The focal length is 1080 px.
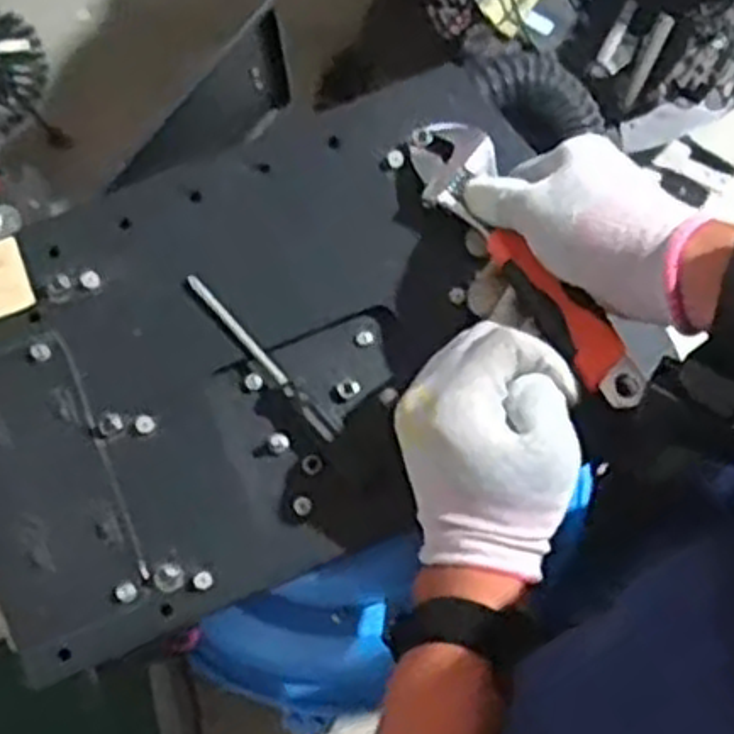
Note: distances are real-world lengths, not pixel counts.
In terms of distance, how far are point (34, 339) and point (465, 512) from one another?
242 mm

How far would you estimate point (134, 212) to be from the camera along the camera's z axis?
0.573 m

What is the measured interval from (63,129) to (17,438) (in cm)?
114.7

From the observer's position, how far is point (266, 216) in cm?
57.4

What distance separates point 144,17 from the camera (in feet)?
5.356

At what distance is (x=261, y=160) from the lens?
0.582 metres

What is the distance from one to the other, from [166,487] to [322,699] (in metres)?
0.188

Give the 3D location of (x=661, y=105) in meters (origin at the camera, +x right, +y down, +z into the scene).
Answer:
(0.390, -0.345, 1.402)

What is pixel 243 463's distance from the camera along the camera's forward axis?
0.547 metres

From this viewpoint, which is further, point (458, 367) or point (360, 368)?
point (360, 368)

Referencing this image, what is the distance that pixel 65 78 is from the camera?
159.4 cm

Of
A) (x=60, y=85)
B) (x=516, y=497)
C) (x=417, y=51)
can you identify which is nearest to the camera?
(x=516, y=497)

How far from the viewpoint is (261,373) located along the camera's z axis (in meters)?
0.557

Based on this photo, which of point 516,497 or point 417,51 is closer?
point 516,497

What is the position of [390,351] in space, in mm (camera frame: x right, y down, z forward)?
(12, -8, 566)

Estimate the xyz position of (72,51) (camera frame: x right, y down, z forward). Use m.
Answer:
(-0.437, -0.467, 1.597)

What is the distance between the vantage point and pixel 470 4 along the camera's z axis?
133.6cm

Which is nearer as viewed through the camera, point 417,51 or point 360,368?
point 360,368

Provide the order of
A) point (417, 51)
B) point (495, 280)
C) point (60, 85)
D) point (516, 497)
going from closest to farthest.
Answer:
point (516, 497), point (495, 280), point (417, 51), point (60, 85)

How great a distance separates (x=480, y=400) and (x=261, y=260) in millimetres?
159

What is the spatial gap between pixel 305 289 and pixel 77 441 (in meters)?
0.138

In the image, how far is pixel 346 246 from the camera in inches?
22.45

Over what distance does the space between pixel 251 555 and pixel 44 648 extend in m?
0.105
